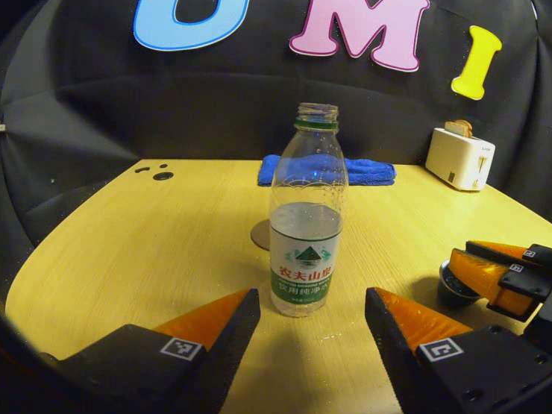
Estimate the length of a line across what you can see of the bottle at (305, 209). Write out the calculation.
Actual size: about 5.6 cm
Endpoints: (270, 205), (341, 214)
Apparent size = sqrt((341 - 270)^2 + (214 - 205)^2) = 72 px
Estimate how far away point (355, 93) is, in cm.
56.7
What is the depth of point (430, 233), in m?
0.389
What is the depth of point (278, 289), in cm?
21.5
